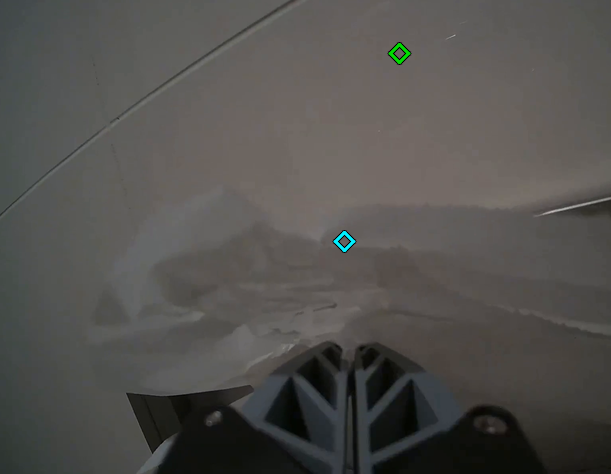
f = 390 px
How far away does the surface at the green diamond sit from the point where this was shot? Estimated at 6.0 inches.
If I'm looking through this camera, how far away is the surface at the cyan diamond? Approximately 7.0 inches.
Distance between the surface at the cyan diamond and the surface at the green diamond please Approximately 3.3 inches.
